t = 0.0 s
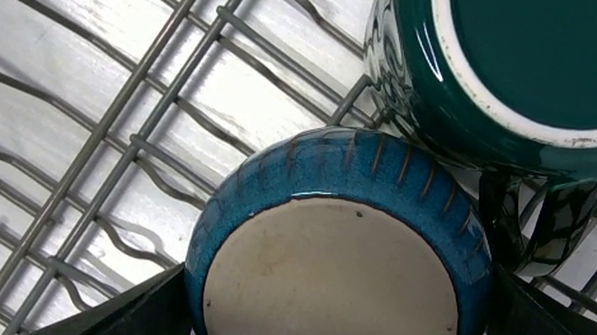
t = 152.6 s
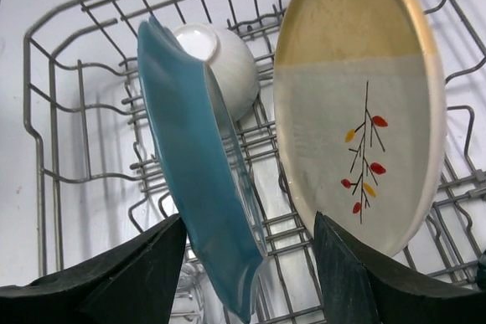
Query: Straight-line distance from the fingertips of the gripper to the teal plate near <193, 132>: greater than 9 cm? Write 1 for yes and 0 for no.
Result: 0
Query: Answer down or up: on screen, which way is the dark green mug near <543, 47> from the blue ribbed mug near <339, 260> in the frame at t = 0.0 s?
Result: up
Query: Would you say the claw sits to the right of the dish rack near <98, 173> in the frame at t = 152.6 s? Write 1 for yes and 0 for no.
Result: 1
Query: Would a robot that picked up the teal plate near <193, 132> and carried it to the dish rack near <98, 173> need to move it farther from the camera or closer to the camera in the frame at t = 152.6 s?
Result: farther
